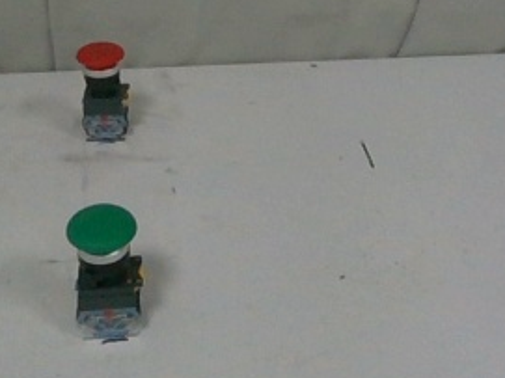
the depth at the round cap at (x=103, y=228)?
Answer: Roughly 401 mm.
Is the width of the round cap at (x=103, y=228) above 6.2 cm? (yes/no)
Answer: No.
